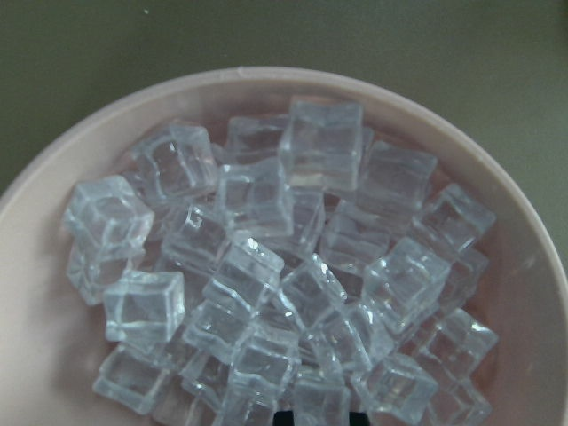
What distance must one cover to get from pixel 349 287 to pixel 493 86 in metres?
0.140

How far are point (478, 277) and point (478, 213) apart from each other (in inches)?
1.43

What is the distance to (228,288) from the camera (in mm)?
160

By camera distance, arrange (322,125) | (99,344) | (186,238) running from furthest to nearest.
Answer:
(99,344), (186,238), (322,125)

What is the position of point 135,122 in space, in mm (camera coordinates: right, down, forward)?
(-47, -28, 130)

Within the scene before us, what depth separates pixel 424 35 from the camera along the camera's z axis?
213mm

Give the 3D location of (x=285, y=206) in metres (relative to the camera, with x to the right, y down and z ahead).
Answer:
(0.000, -0.002, 0.142)

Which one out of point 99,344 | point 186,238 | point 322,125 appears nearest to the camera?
point 322,125

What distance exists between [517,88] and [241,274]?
0.177 metres

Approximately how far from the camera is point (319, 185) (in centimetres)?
14.0

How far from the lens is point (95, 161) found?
13.9 cm

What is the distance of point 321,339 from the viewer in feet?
0.533

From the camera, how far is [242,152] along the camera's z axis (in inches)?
5.83

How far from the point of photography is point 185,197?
152 mm

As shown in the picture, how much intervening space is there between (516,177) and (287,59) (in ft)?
0.457

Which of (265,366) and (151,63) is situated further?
(151,63)

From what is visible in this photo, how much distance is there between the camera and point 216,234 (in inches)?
6.05

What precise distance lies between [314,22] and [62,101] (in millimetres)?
135

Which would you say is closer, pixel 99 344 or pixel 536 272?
pixel 536 272

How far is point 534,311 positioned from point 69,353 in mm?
186

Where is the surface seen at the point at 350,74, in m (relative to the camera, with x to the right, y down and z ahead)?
(0.034, -0.072, 0.214)

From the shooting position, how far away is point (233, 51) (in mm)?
210
